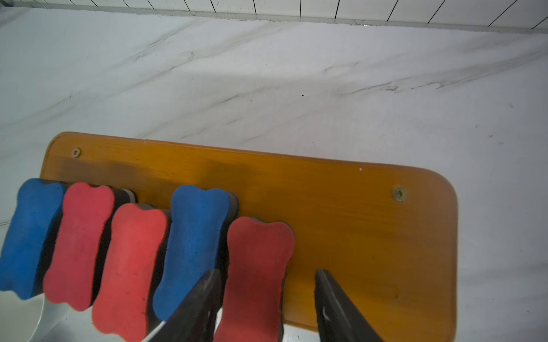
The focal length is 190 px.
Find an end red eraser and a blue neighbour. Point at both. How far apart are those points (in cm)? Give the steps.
End red eraser: pixel (257, 251), depth ≈ 10.3 cm
Blue neighbour: pixel (195, 236), depth ≈ 11.1 cm
Difference across the image ≈ 3.7 cm
Depth difference = 11.1 - 10.3 = 0.8 cm
Total distance = √(difference across the image² + depth difference²) = √(3.7² + 0.8²) = 3.8 cm
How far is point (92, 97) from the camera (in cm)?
34.6
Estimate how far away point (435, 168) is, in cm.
24.9
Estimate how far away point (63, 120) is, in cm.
34.7
